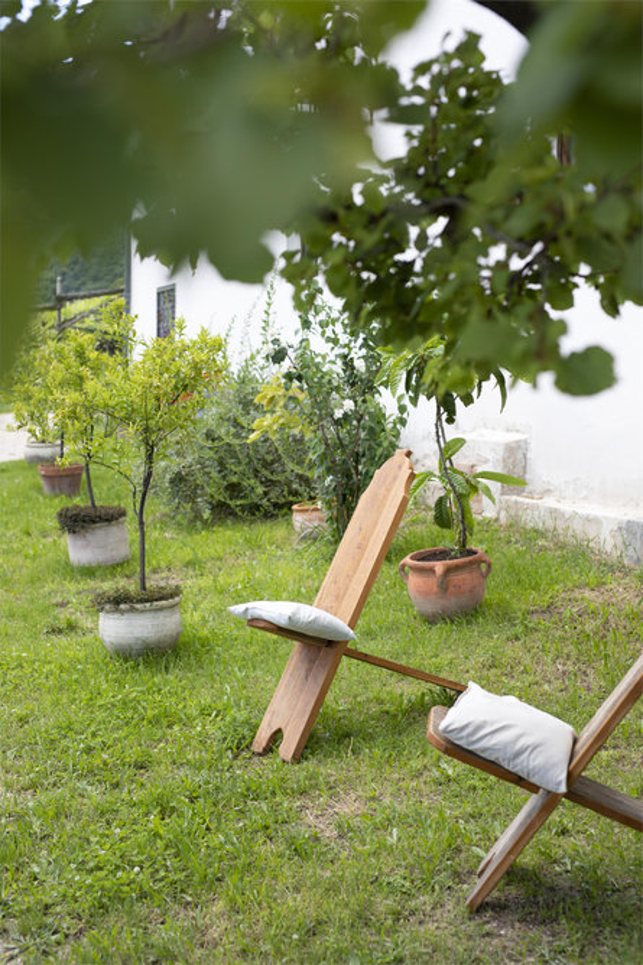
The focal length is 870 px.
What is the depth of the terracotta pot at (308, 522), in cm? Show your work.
Endpoints: (308, 502), (308, 537)
Real span ~ 27.3 cm
Apparent span = 537 - 502 = 35 px
Distance from the camera = focal length * real span / apparent span = 870 * 27.3 / 35 = 678.6 cm
